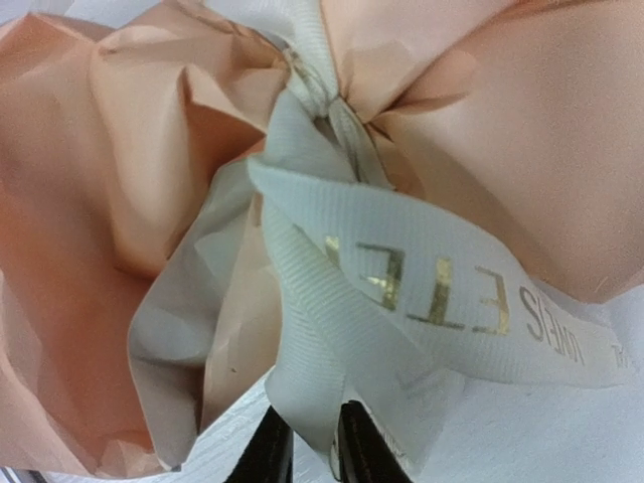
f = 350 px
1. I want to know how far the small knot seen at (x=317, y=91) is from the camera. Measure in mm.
~57mm
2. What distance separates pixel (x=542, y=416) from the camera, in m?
~0.102m
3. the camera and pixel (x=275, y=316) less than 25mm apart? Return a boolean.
false
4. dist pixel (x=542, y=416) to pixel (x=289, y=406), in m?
~0.105m
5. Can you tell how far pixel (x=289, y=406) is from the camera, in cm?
~6.6cm
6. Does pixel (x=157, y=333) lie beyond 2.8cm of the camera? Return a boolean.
true
